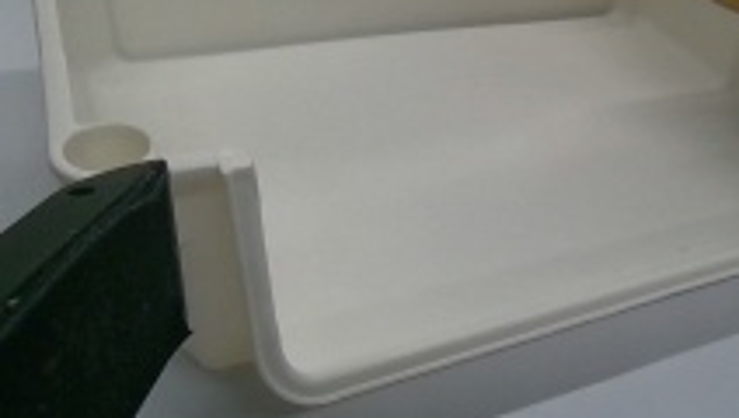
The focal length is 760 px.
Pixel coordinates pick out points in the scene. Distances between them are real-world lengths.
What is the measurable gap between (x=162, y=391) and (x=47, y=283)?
0.15 m

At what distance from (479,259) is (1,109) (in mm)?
192

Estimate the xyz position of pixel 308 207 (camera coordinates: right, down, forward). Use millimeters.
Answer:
(-20, -1, 262)

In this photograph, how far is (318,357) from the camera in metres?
0.21

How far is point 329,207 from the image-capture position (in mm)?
263

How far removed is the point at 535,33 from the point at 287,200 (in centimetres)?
17.5

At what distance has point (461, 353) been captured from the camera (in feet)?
0.63

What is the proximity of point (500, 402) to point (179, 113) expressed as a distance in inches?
6.50

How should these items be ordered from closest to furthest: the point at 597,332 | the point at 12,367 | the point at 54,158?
the point at 12,367
the point at 54,158
the point at 597,332

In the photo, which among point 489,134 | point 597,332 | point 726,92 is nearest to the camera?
point 597,332

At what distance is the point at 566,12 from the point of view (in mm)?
384

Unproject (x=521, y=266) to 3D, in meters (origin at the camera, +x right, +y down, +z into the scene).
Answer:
(0.051, 0.019, 0.247)

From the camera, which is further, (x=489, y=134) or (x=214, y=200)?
(x=489, y=134)

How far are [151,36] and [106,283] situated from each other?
0.26m

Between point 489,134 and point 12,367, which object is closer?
point 12,367

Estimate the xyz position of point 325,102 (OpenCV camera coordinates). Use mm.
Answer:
(-17, -43, 311)

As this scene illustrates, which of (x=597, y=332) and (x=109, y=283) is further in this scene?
(x=597, y=332)

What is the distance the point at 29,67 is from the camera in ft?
1.07

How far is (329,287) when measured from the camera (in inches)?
9.23

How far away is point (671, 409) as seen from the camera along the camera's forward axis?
0.689ft

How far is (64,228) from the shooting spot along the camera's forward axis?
0.08 meters

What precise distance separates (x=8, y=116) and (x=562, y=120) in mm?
217

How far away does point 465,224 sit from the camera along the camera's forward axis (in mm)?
261
